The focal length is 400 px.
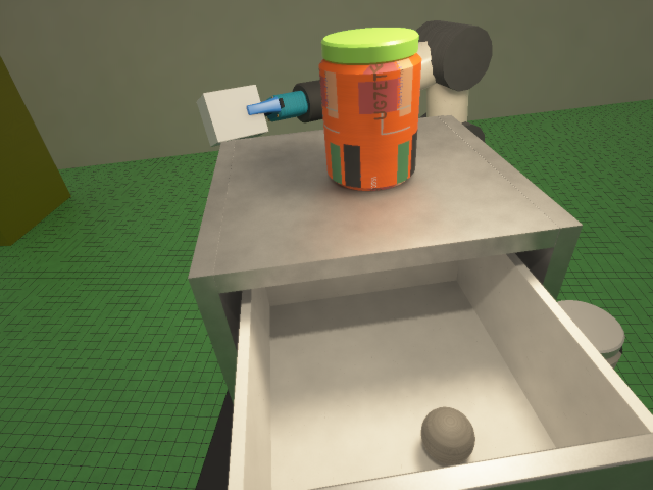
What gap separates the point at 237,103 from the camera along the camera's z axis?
0.617 metres

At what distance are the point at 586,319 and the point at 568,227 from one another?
0.663ft

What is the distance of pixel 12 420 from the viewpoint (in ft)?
5.076

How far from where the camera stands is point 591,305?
1.517 ft

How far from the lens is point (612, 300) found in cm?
181.3

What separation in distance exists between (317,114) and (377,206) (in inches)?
15.90

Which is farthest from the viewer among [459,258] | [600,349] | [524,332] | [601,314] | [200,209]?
[200,209]

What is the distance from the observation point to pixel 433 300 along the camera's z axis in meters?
0.454

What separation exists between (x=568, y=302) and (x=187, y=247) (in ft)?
7.347

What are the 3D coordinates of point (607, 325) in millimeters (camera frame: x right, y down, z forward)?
(306, 87, 438)

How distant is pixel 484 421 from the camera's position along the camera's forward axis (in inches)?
13.23

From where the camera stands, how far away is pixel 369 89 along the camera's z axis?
1.031 feet

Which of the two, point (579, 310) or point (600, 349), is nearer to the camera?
point (600, 349)

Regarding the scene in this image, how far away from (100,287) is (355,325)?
7.013ft

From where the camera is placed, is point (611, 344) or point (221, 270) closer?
point (221, 270)

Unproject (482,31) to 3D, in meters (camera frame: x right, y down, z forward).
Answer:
(0.262, -0.360, 0.679)

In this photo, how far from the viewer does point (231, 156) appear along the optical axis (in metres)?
0.463

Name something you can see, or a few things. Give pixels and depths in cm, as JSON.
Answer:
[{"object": "jar", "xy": [370, 106], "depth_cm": 32.2}, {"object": "block", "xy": [231, 114], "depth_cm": 61.4}, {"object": "ball", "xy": [448, 435], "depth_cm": 29.1}]
